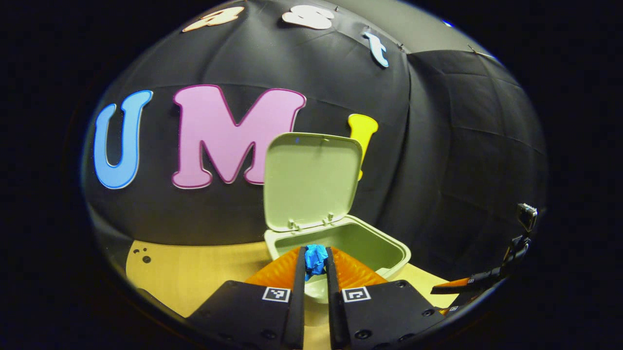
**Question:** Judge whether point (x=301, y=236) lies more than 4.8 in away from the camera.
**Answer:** Yes.

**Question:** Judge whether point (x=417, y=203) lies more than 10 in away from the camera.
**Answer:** Yes.

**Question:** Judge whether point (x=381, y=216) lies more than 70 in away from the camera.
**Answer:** No.

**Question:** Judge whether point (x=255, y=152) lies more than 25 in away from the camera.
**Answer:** No.

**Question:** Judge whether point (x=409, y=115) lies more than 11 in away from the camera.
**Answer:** Yes.

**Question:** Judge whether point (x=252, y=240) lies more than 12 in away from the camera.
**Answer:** Yes.

